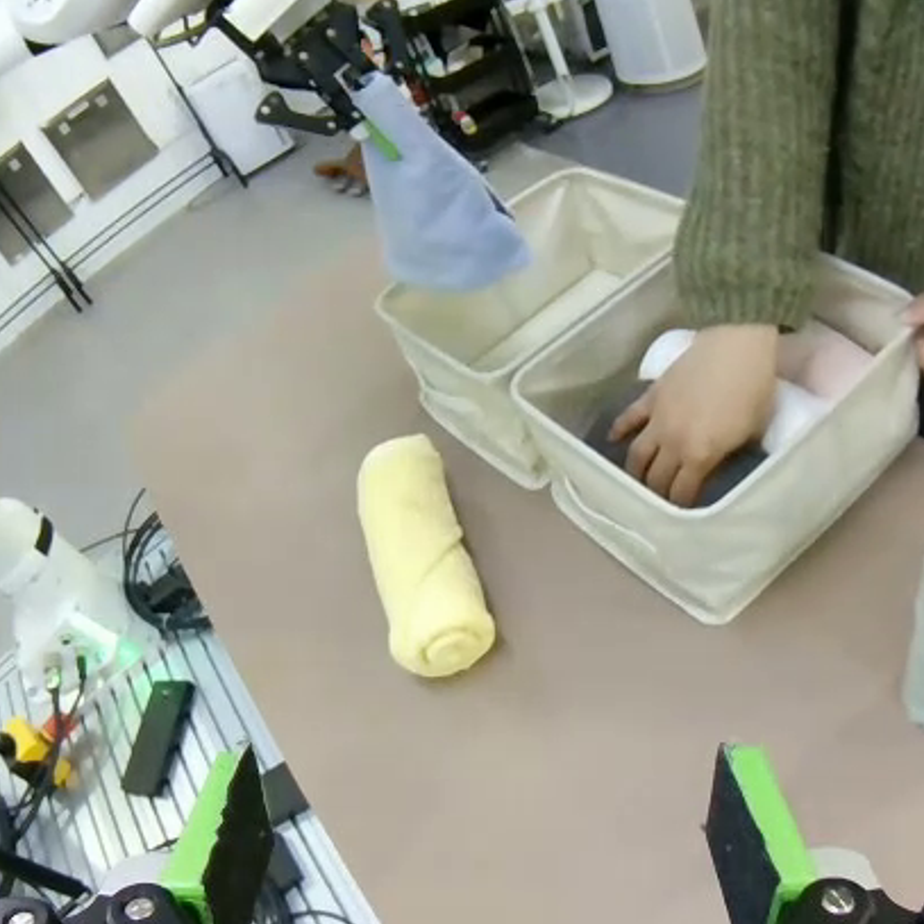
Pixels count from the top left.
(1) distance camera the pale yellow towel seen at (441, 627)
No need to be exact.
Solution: Approximately 63 centimeters.
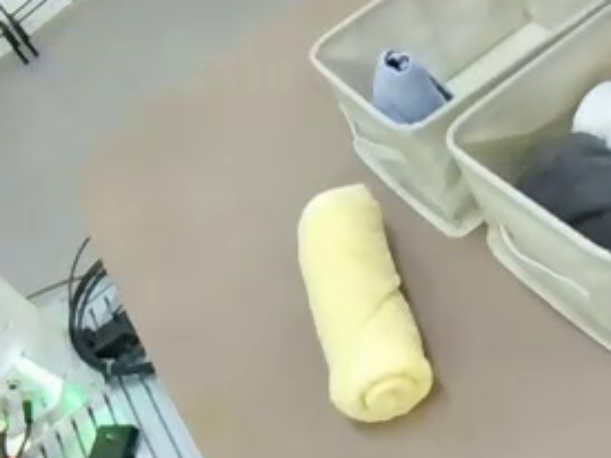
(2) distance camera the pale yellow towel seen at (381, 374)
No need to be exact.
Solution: Approximately 63 centimeters.
